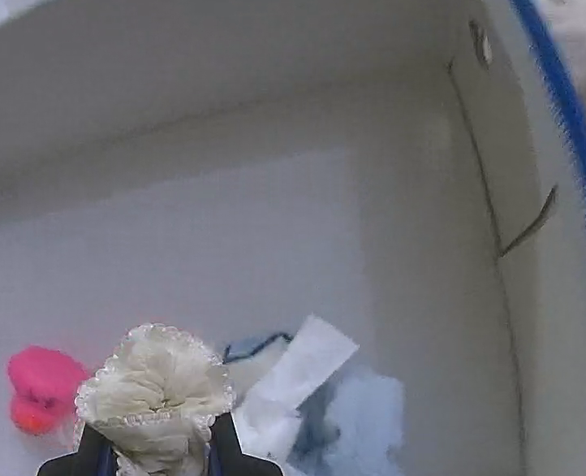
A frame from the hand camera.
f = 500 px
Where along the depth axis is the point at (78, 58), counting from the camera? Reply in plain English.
The point at (78, 58) sits 21.9 centimeters from the camera.
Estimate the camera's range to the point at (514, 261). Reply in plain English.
The camera is separated from the point at (514, 261) by 21.1 centimeters.
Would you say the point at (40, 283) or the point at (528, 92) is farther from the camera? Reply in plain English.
Of the point at (40, 283) and the point at (528, 92), the one sitting further away is the point at (40, 283).
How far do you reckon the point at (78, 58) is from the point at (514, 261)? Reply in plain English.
The Euclidean distance from the point at (78, 58) to the point at (514, 261) measures 22.5 centimeters.
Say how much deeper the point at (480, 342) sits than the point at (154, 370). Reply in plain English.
Behind the point at (154, 370), at a greater camera distance, sits the point at (480, 342), by 11.5 centimeters.
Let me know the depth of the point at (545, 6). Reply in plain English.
The z-distance from the camera to the point at (545, 6) is 13.4 centimeters.
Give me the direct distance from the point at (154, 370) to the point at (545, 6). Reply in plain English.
A straight line from the point at (154, 370) to the point at (545, 6) would be 15.9 centimeters long.
